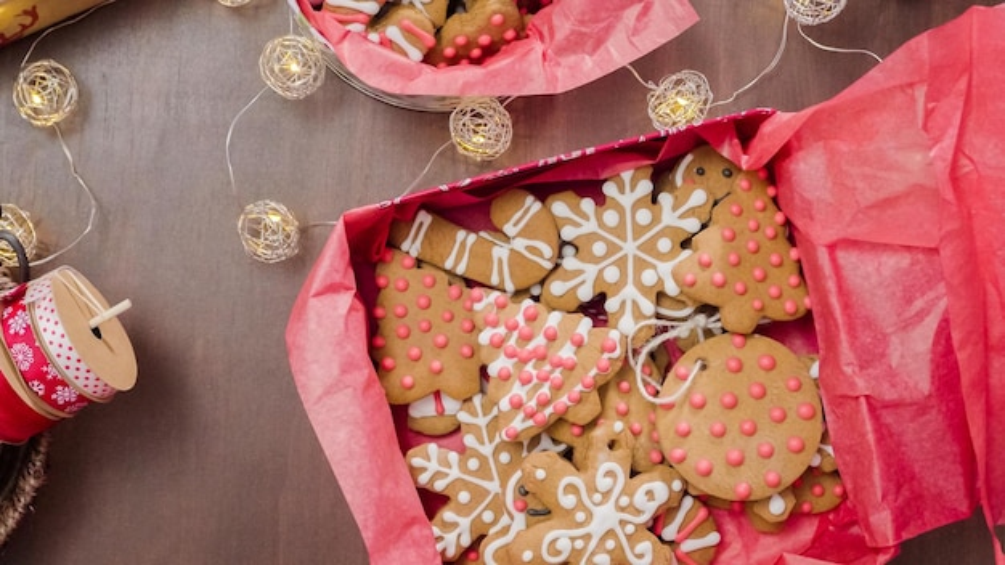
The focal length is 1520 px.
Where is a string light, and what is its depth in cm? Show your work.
Position in the image: (45, 93)
Endpoints: (45, 60), (45, 126)
Size in pixels = 126 - 60 = 66 px
Actual size ≈ 3.0 cm
Depth = focal length · actual size / size in pixels = 1520 · 3.0 / 66 = 69.1 cm
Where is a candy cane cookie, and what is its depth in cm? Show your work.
Position in the image: (487, 247)
Endpoints: (389, 241), (557, 244)
Size in pixels = √((557 - 389)² + (244 - 241)²) = 168 px
Actual size ≈ 7.5 cm
Depth = focal length · actual size / size in pixels = 1520 · 7.5 / 168 = 67.9 cm
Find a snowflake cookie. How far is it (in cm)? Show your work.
Position in the image: (622, 247)
Endpoints: (573, 310), (686, 186)
Size in pixels = √((686 - 573)² + (310 - 186)²) = 168 px
Actual size ≈ 7.4 cm
Depth = focal length · actual size / size in pixels = 1520 · 7.4 / 168 = 67.0 cm
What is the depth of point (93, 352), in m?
0.636
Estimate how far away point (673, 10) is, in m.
0.676
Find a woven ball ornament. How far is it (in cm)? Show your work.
Position in the image: (679, 100)
Endpoints: (652, 121), (707, 81)
Size in pixels = √((707 - 652)² + (121 - 81)²) = 68 px
Actual size ≈ 3.1 cm
Depth = focal length · actual size / size in pixels = 1520 · 3.1 / 68 = 69.3 cm
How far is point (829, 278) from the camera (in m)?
0.652
